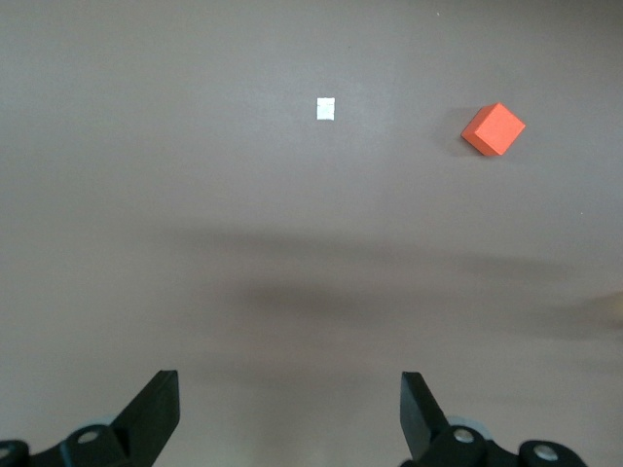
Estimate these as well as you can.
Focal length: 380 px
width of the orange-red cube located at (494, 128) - 6 centimeters
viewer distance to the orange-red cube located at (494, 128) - 49 centimeters
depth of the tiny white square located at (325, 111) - 53 centimeters
